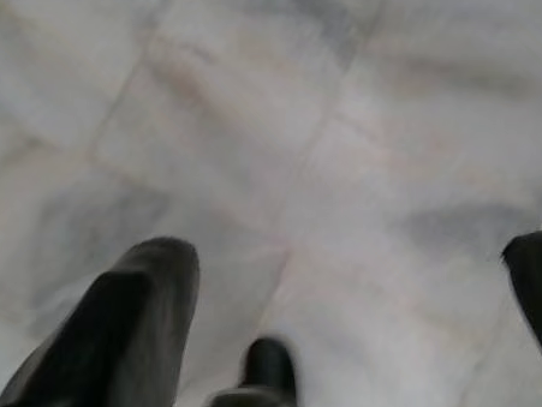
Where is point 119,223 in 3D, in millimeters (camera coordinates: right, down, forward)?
(-213, 28, 682)

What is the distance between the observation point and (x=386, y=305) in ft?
2.104

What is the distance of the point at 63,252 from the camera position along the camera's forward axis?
0.685m

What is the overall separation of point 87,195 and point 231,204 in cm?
20.9

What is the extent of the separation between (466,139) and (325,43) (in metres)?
0.243

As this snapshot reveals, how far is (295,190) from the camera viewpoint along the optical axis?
0.665m

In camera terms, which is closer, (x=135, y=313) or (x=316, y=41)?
(x=135, y=313)

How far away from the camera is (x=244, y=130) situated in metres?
0.682

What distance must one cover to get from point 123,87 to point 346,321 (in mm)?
462

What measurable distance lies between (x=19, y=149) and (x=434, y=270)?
62.1 cm

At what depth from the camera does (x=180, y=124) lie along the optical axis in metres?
0.692

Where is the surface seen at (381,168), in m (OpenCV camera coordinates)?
(0.153, -0.049, 0.661)

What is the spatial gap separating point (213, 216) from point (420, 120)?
31.9 cm

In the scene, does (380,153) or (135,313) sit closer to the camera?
(135,313)

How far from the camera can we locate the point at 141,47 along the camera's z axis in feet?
2.334

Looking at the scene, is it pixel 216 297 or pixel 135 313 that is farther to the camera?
pixel 216 297

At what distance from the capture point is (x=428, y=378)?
627 mm

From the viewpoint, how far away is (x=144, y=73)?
0.706m

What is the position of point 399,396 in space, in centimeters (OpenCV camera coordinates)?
(17.1, 25.7, 62.9)

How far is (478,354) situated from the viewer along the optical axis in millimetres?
625

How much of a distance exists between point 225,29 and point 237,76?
7.4 centimetres
